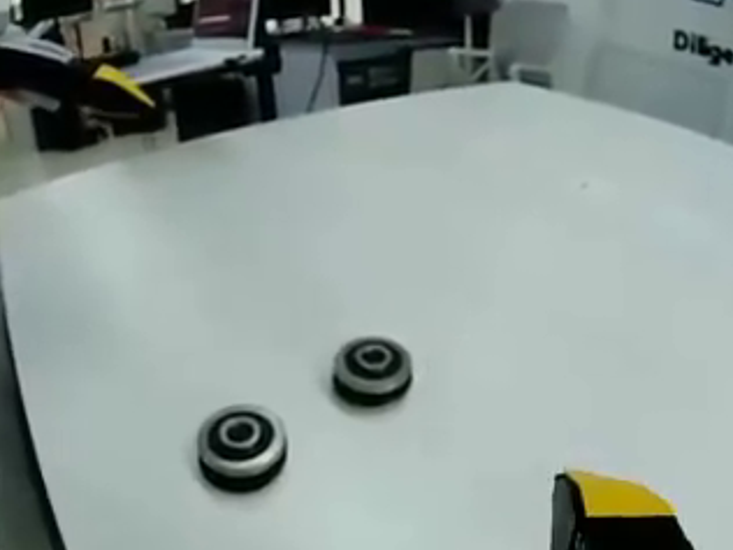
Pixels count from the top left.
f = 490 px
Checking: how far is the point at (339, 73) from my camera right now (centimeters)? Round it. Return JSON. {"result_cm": 204}
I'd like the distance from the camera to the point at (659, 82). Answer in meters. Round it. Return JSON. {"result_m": 1.01}
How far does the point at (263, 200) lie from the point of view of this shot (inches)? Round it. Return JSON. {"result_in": 19}
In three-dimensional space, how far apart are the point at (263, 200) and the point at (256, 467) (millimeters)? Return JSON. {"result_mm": 323}
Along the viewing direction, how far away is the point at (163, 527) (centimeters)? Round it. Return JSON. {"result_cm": 18}
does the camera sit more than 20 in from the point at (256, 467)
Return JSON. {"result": false}
